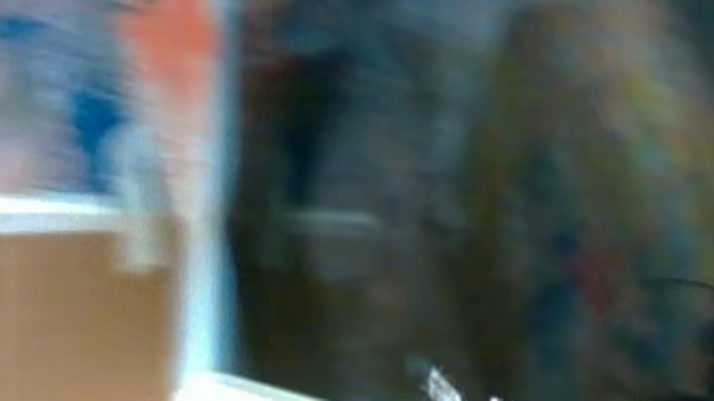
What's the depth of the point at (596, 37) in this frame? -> Somewhere near 578 mm.
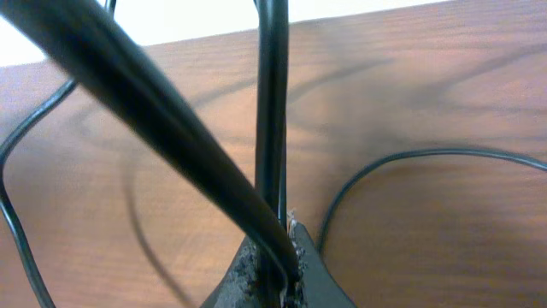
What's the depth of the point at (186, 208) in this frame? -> Somewhere near 204 mm.
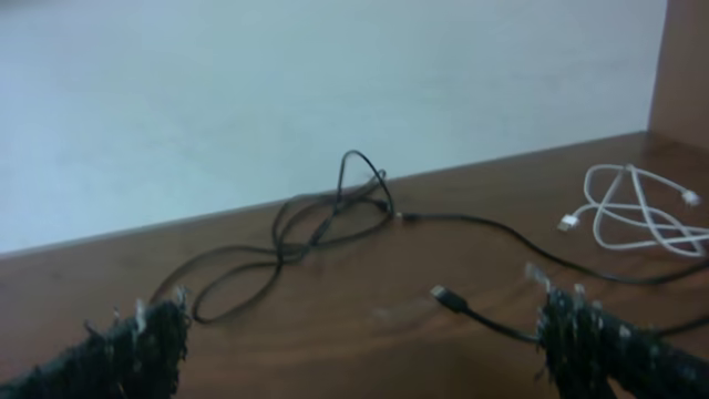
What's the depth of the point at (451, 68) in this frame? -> Somewhere near 560 mm.
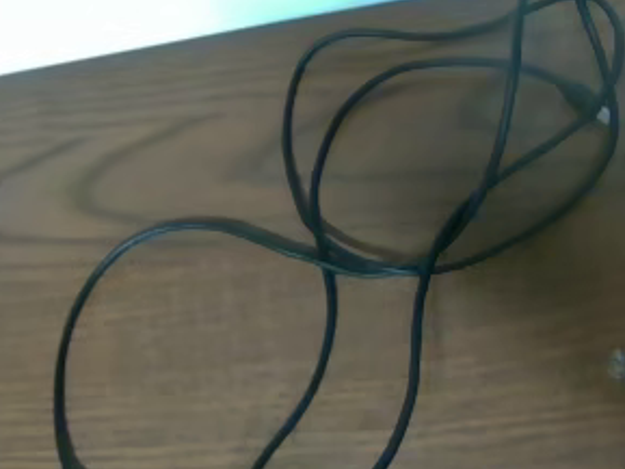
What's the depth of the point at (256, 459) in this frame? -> Somewhere near 353 mm.
